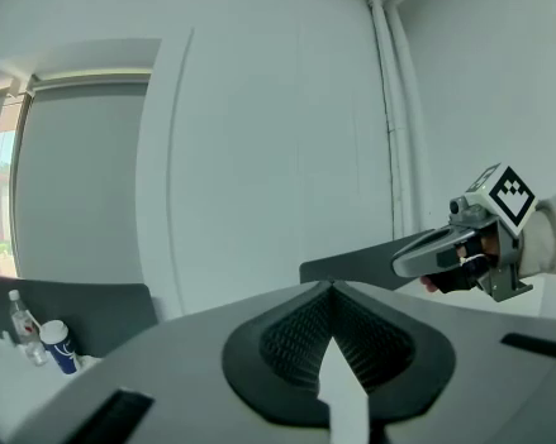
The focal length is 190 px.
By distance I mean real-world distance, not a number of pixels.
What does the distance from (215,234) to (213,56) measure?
0.63 metres

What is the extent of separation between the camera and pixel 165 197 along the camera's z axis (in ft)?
1.81

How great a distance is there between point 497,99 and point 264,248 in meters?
1.32

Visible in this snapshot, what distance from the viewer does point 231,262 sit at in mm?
652

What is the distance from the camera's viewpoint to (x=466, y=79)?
0.52 meters

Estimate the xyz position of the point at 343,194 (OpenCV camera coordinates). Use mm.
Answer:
(278, -117, 772)

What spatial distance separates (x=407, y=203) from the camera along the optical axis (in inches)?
30.25

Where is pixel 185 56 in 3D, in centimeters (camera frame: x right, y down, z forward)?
(-36.4, -55.1, 51.9)

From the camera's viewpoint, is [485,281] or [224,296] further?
[224,296]

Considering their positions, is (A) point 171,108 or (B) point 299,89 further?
(B) point 299,89

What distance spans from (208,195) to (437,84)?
1.35 metres

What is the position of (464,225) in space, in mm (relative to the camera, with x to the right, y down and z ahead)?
(215, 13, 158)

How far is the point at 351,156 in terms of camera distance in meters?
0.77

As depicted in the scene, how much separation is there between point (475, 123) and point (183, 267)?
1441 mm

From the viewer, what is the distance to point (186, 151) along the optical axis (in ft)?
1.89

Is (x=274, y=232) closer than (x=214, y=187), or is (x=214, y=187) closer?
(x=214, y=187)

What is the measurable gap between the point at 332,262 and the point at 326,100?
67.4cm

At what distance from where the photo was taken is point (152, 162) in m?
0.53

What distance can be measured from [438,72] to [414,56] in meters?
0.25

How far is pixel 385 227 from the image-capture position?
86.8 cm

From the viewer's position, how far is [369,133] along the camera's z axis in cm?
79.1
